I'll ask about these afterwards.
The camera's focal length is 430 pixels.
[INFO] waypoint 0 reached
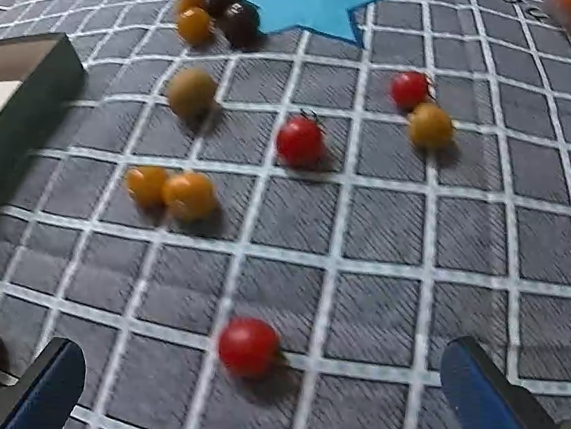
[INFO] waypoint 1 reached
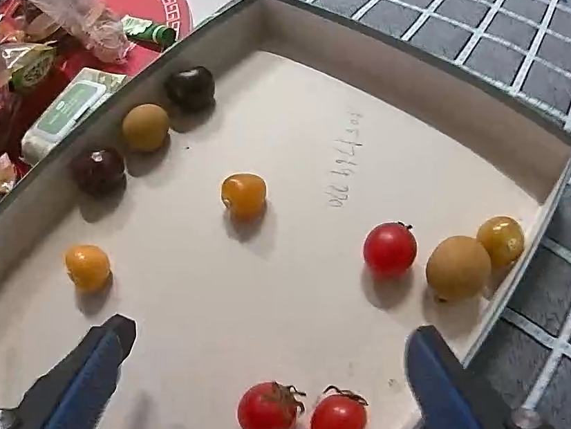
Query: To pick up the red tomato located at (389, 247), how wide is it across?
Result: 1 inch.
